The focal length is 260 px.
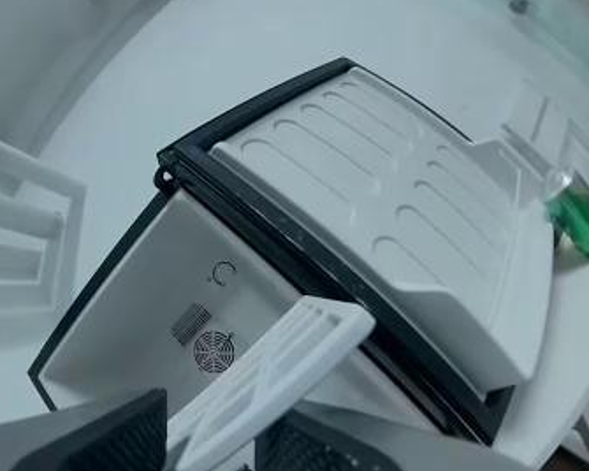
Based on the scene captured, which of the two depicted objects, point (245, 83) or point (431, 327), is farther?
point (245, 83)

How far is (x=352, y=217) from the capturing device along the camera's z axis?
0.935 feet

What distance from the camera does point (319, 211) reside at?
0.905 feet

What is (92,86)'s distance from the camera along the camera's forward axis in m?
1.062

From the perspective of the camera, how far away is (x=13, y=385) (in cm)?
42.0

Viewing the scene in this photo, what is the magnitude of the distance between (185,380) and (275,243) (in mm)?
385

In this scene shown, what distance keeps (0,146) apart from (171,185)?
2.758ft

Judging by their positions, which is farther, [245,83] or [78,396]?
[245,83]

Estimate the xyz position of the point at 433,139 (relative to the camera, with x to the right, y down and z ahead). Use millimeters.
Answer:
(219, -148, 411)

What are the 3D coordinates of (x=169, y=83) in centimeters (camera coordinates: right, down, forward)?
(-48.6, -66.8, 97.6)

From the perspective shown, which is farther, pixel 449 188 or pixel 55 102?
pixel 55 102

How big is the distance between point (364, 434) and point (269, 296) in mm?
409

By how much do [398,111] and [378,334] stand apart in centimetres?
35.9

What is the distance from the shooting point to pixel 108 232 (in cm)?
83.9

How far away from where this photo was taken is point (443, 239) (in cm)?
30.9

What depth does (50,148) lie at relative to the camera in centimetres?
99.5

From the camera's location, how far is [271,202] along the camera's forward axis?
0.248 metres

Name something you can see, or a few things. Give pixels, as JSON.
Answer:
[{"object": "shelf", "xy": [261, 378]}]
